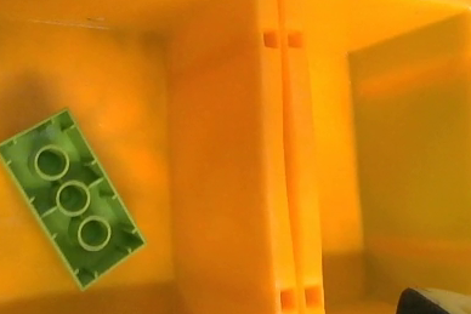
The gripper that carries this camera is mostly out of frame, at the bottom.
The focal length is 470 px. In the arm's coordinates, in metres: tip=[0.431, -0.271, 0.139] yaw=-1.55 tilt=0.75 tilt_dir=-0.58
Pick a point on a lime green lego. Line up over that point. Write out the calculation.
Lime green lego: at (69, 198)
Where the gripper would land: (66, 263)
Offset right in the image ≈ 0.001 m
Offset up in the image ≈ 0.026 m
Image right, in the arm's axes = (cos(yaw), sin(yaw)) = (cos(-1.55), sin(-1.55)) = (0.021, -1.000)
Image up, in the arm's axes = (-sin(yaw), cos(yaw)) = (1.000, 0.021)
Move = offset right · image right + offset up · image up = 0.001 · (0.021, -1.000) + 0.026 · (1.000, 0.021) = (0.026, 0.000) m
Target = tip + move = (0.431, -0.271) + (0.026, 0.000) = (0.457, -0.271) m
Length of the move = √(0.026² + 0.000²) = 0.026 m
Lined up to begin with (within 0.02 m)? 0.026 ≥ 0.02, so no
